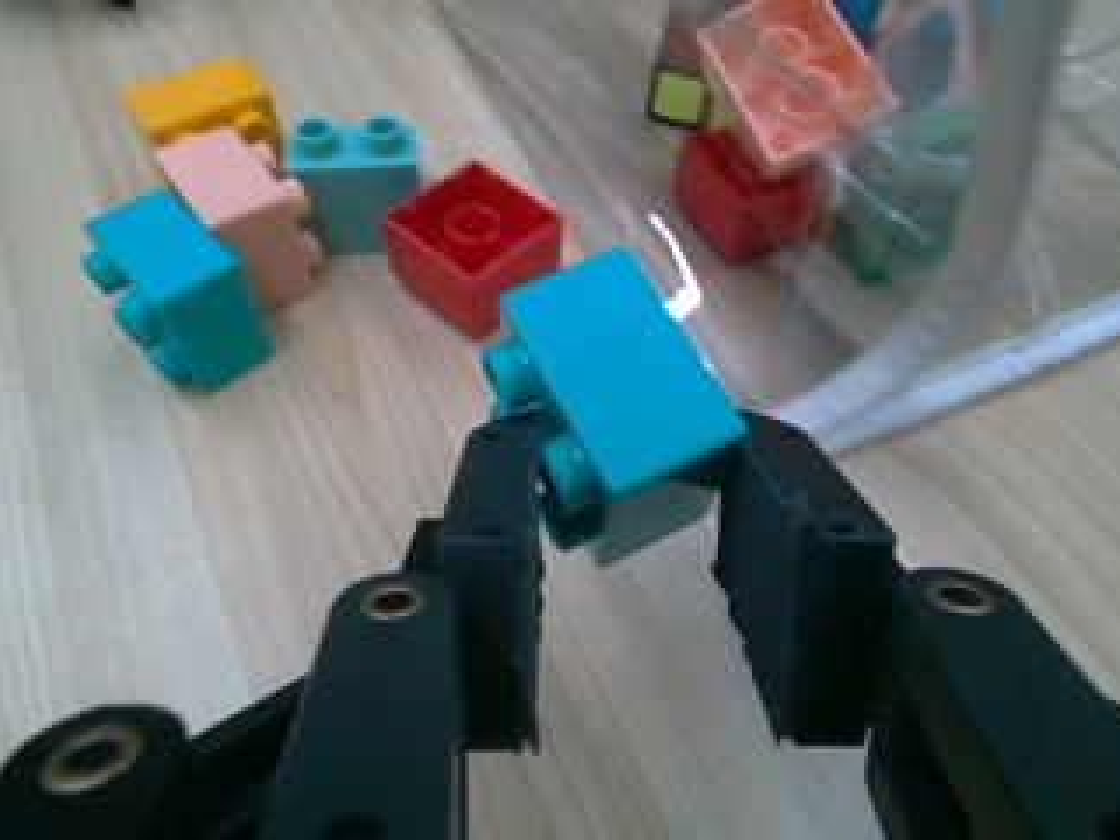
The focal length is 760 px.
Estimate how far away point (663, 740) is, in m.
0.140
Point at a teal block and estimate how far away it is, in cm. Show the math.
Position in the image: (187, 313)
Endpoints: (124, 204), (232, 380)
Size in pixels = √((232 − 124)² + (380 − 204)²) = 206 px
Real size ≈ 4.3 cm
Distance = focal length × real size ÷ size in pixels = 760 × 4.3 ÷ 206 = 15.9 cm
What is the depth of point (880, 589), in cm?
7.4
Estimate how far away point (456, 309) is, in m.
0.183
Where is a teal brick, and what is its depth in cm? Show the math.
Position in the image: (351, 162)
Endpoints: (351, 127), (351, 253)
Size in pixels = 253 − 127 = 126 px
Real size ≈ 3.2 cm
Distance = focal length × real size ÷ size in pixels = 760 × 3.2 ÷ 126 = 19.3 cm
